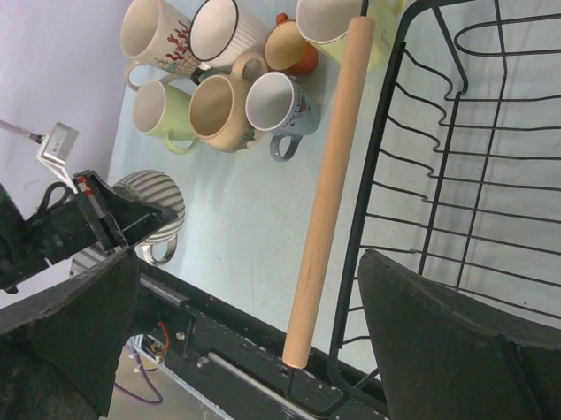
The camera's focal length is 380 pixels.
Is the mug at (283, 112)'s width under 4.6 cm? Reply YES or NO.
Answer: NO
